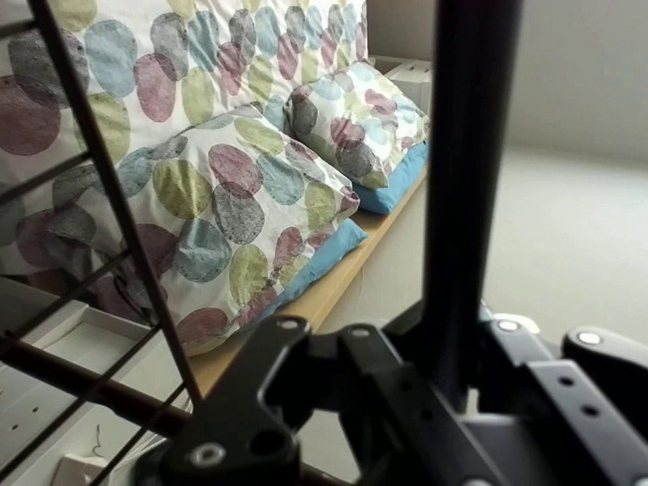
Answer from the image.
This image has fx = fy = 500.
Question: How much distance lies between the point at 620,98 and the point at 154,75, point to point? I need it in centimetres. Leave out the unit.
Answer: 201.8

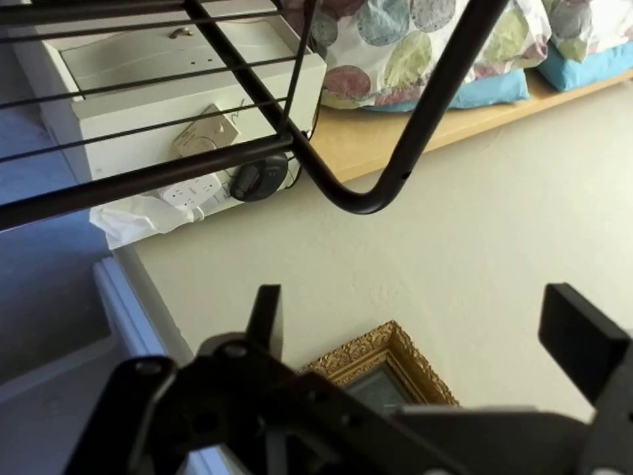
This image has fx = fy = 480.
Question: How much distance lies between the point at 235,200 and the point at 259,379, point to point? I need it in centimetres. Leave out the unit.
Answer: 97.4

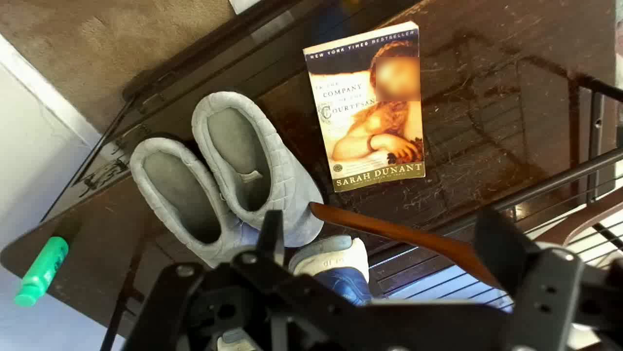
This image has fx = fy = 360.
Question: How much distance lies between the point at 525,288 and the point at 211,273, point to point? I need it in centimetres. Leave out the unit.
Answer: 9.1

